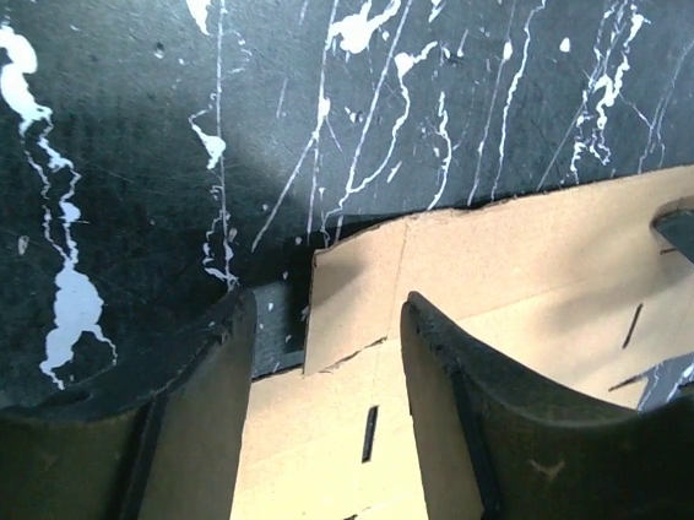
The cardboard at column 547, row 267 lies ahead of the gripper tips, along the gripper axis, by 1.9 inches.
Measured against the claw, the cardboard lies right.
